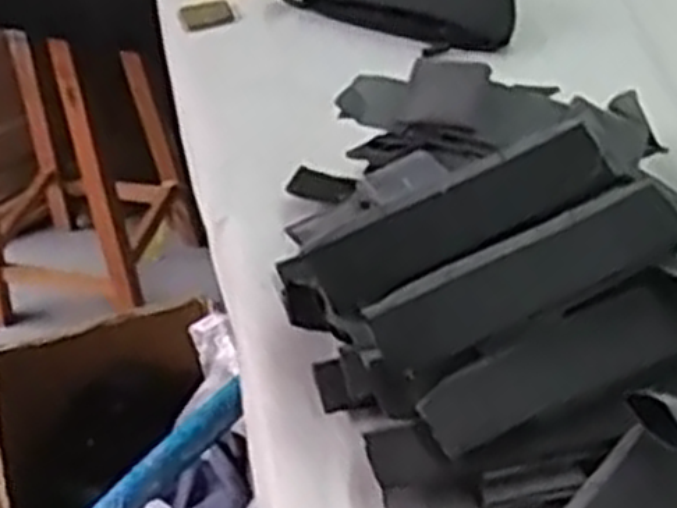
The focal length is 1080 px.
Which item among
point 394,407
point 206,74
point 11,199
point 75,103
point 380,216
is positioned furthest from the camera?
point 11,199

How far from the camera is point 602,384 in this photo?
561mm

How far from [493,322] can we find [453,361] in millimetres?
32

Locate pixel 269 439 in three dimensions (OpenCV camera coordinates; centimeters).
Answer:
(-3.8, 10.3, 60.1)

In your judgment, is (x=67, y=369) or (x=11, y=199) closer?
(x=67, y=369)

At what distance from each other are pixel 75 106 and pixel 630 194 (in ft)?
3.61

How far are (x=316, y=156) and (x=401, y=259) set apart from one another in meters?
0.19

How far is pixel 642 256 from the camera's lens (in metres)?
0.60

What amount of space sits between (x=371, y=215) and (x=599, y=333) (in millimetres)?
143

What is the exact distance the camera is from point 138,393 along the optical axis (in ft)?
4.55

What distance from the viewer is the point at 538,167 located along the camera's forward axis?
0.63m

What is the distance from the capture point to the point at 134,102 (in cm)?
160.5

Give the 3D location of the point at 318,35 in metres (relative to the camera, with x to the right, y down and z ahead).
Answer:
(-0.017, -0.189, 0.934)

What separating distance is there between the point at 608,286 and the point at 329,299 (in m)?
0.15

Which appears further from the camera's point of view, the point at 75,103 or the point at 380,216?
the point at 75,103

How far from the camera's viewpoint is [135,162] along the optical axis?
174.5 centimetres

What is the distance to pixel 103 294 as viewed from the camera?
1709 millimetres

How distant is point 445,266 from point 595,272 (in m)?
0.08

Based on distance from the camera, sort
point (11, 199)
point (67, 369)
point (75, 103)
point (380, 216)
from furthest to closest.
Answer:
point (11, 199), point (75, 103), point (67, 369), point (380, 216)

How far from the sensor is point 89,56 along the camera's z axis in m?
1.52

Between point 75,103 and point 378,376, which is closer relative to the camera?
point 378,376

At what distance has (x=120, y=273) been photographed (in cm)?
168.5

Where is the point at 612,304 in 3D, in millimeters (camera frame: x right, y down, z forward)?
(149, 27, 585)
